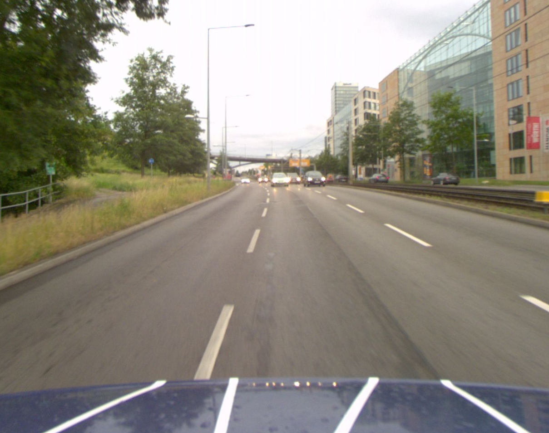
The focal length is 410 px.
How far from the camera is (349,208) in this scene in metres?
16.1

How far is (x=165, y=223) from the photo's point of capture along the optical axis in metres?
13.0

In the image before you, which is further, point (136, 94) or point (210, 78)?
point (136, 94)

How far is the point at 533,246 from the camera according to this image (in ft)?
27.8

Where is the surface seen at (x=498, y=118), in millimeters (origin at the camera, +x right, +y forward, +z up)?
(31960, 62257, 14451)

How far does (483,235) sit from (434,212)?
452 centimetres

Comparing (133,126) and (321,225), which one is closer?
(321,225)

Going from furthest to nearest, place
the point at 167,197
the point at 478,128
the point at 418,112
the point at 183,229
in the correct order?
the point at 418,112 → the point at 478,128 → the point at 167,197 → the point at 183,229

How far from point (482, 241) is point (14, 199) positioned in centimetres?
1768

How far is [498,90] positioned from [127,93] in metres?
52.6

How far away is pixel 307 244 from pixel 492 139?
51.9 meters

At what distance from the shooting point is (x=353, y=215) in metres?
14.0

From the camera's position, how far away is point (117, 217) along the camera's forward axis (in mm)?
11355

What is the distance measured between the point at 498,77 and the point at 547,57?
1001 cm

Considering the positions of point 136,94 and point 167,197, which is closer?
point 167,197

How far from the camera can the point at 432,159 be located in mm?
62103

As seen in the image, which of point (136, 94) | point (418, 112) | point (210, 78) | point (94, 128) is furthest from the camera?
point (418, 112)

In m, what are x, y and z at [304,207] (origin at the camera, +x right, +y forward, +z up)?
(1.07, 17.04, 0.41)

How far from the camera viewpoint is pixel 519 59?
2235 inches

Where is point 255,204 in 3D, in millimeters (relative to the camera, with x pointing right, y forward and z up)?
(-981, 19133, 583)

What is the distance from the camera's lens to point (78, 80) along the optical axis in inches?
306

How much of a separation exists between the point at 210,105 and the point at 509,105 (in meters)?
49.6

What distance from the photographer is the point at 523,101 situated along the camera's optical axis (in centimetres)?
5650
